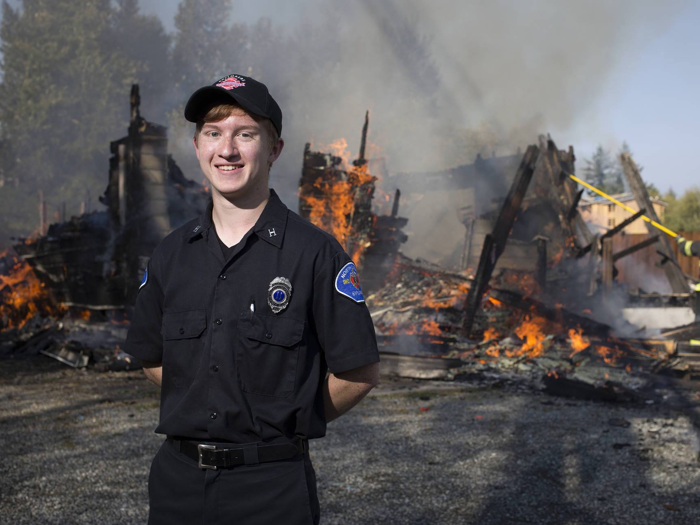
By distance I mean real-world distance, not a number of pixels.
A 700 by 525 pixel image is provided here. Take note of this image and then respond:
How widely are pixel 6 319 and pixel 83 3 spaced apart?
4130 cm

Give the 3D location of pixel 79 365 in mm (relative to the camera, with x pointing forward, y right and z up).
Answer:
(9517, -4726, -1802)

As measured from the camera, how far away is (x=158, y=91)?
47.3m

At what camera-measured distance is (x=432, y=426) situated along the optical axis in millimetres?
6080

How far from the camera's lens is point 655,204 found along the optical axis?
144 feet

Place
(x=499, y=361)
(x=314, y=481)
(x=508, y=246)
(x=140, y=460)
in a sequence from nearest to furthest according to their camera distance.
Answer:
(x=314, y=481)
(x=140, y=460)
(x=499, y=361)
(x=508, y=246)

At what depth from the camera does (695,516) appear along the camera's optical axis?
3.85 metres

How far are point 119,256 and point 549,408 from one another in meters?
9.29

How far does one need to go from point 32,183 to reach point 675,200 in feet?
189

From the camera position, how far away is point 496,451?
5.24 m

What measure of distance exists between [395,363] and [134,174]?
7.09 meters

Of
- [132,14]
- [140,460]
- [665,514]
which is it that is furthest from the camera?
[132,14]

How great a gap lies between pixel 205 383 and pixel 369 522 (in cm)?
253

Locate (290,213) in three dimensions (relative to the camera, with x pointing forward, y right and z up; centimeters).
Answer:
(194, -21, 17)

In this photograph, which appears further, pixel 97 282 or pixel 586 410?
pixel 97 282

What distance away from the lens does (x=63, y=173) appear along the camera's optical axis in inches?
1580

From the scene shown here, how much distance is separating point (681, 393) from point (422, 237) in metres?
19.9

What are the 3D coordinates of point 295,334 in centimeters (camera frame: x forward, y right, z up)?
(171, -17, -23)

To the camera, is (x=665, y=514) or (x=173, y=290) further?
(x=665, y=514)

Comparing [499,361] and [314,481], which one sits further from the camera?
[499,361]

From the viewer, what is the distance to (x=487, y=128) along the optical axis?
141 ft

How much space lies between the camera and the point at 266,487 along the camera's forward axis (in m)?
1.64

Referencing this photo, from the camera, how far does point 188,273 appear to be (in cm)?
185
